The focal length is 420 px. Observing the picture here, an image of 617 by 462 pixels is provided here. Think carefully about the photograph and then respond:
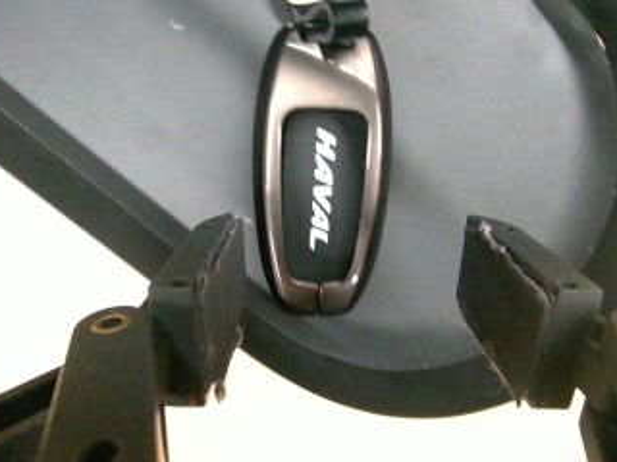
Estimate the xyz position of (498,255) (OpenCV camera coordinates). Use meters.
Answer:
(0.039, 0.005, 0.085)

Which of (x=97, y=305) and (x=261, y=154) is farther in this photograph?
(x=97, y=305)

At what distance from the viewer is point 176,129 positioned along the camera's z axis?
13.7 cm

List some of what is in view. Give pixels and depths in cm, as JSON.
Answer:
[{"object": "key fob", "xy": [324, 174], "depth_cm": 12.5}]

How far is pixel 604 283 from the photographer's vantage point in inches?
5.52

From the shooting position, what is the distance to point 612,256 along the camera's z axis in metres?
0.142

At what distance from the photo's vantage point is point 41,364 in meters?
0.150

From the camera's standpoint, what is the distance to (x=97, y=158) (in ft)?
0.450

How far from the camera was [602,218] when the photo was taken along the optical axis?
149 mm

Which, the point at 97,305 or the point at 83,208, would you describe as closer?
the point at 83,208

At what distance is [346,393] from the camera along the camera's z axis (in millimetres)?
136

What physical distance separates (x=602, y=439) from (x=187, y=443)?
140 millimetres

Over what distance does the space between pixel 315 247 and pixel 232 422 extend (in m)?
0.079

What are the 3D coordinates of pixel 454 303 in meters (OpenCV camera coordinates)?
(0.054, 0.027, 0.154)

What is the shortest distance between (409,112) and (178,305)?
10.4cm

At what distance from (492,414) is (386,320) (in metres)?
0.061

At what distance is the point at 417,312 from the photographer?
15.4 cm
